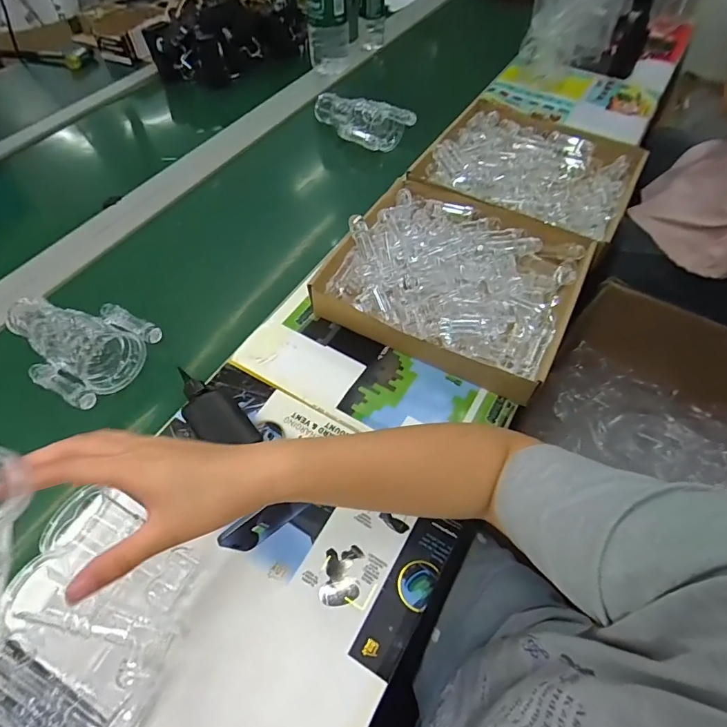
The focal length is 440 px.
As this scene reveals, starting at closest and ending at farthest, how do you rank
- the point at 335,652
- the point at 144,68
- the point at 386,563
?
the point at 335,652, the point at 386,563, the point at 144,68

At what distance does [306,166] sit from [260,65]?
386mm

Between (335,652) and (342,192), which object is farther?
(342,192)

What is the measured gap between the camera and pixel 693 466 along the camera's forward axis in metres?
0.746

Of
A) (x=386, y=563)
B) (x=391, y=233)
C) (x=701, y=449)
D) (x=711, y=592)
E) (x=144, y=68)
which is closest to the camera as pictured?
(x=711, y=592)

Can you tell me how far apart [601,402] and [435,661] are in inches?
20.41

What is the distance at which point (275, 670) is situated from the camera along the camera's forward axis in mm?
378

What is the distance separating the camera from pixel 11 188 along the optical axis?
901 millimetres

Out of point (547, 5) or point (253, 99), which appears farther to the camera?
point (253, 99)

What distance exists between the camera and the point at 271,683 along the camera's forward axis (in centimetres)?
37.3

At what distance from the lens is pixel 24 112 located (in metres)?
1.128

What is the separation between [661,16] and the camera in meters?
1.246

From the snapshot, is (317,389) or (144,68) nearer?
(317,389)

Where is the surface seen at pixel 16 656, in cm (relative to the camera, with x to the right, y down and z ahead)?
(-27.1, 22.9, 34.8)

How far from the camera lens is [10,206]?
0.912 metres

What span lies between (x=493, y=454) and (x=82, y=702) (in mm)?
378

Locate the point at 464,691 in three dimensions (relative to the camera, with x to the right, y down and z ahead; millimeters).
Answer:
(100, 323, 436)

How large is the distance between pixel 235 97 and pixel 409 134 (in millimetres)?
493

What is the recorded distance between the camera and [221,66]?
101.2 cm

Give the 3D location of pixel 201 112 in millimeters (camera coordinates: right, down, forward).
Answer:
(-402, -625, 1101)

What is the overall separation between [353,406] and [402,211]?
30.6 cm

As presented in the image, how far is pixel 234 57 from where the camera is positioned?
1034mm
